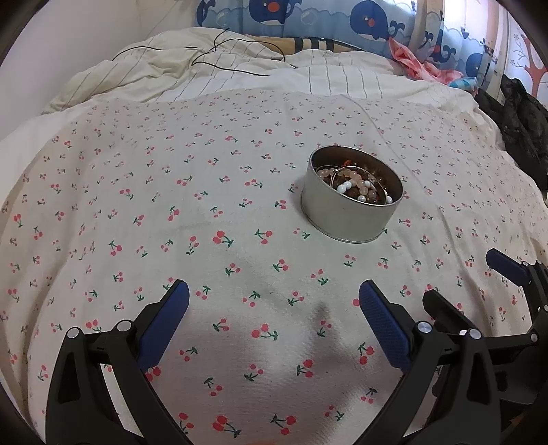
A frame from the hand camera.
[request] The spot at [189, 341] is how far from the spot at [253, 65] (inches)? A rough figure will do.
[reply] ~29 in
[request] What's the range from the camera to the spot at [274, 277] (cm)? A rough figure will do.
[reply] ~16 cm
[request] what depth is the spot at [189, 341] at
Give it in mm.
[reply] ~129 mm
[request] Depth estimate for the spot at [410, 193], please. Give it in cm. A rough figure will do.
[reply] ~22 cm
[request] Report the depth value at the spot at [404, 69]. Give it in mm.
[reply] ~597 mm
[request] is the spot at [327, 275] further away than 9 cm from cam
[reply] Yep
